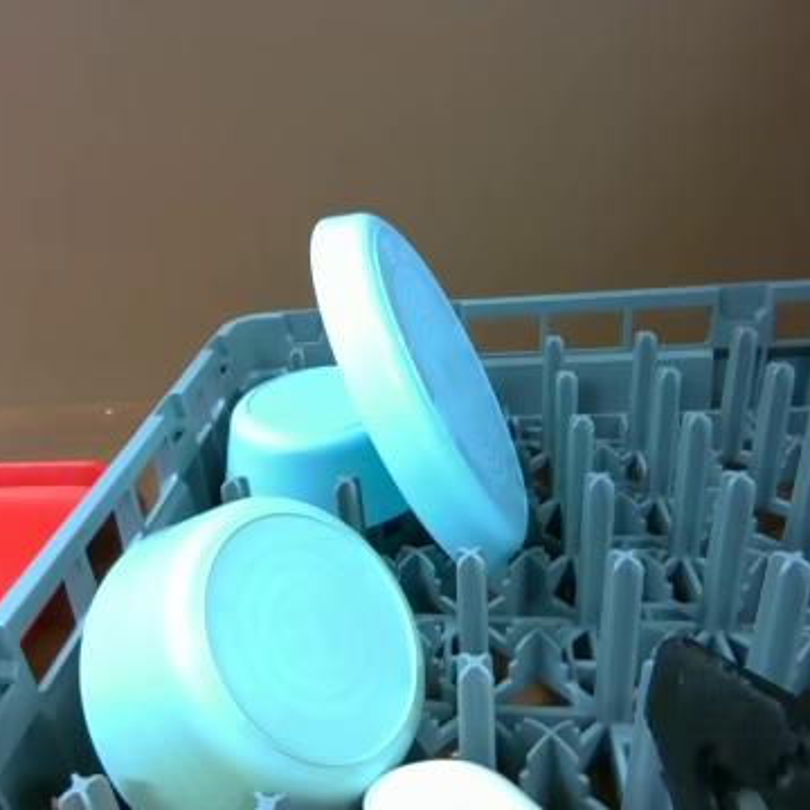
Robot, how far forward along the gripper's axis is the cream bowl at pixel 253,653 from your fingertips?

about 92 mm

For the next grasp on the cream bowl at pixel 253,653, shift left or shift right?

left

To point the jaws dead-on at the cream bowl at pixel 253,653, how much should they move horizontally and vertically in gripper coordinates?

left: 15 mm, then down: 85 mm

